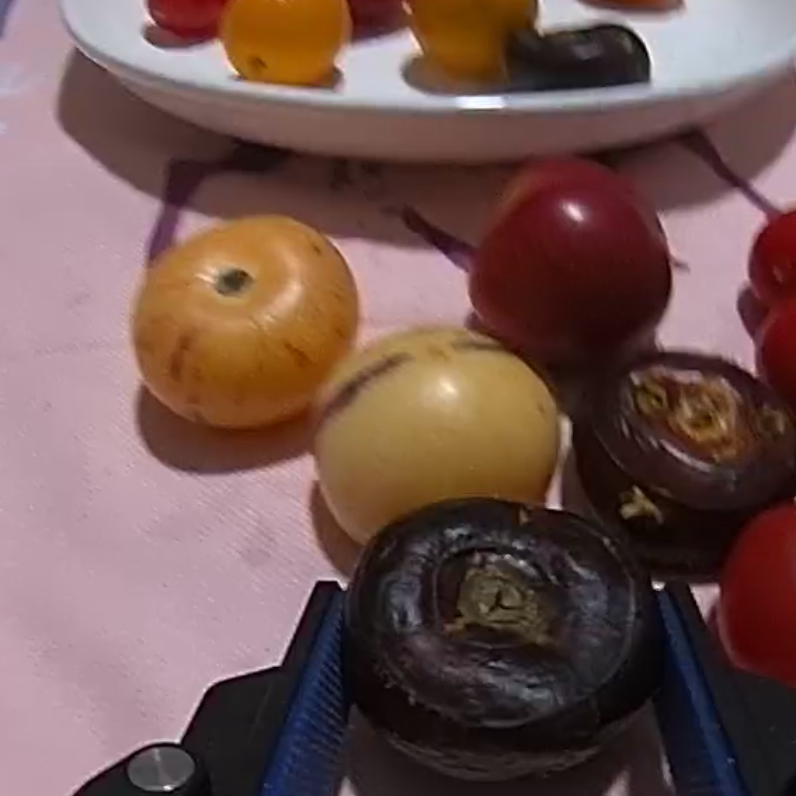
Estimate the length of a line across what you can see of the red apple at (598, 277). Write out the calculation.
True span ~ 3.7 cm
Edges: (490, 223), (663, 310)
Apparent span = sqrt((663 - 490)**2 + (310 - 223)**2) = 194 px
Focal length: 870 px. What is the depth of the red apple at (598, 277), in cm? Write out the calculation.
Distance = focal length * true span / apparent span = 870 * 3.7 / 194 = 16.6 cm
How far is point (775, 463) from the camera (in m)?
0.138
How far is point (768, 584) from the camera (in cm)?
11.6
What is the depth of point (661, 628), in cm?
10.8
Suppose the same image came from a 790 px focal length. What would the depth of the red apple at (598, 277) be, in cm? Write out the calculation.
Distance = focal length * true span / apparent span = 790 * 3.7 / 194 = 15.1 cm
